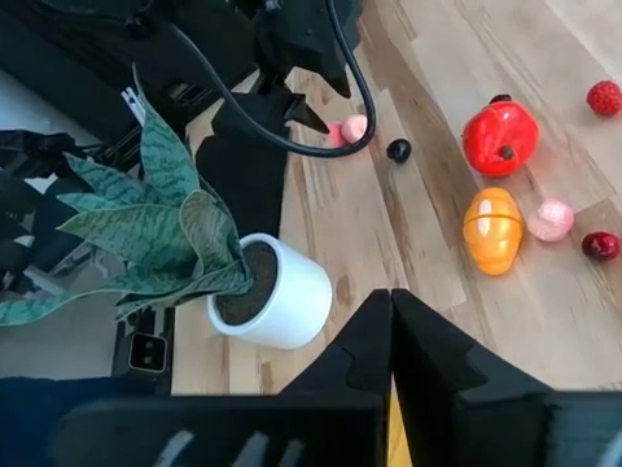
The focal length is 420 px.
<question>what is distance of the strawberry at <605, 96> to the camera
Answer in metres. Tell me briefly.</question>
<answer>Approximately 0.305 metres.</answer>
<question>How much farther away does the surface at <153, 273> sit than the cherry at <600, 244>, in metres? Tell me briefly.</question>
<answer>0.062 metres farther.</answer>
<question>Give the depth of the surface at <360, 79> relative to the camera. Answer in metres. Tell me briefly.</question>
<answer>0.375 metres.</answer>
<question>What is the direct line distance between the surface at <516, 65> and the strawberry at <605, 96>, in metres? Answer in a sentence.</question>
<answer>I get 0.108 metres.</answer>
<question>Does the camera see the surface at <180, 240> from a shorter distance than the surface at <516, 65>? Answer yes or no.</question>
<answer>yes</answer>
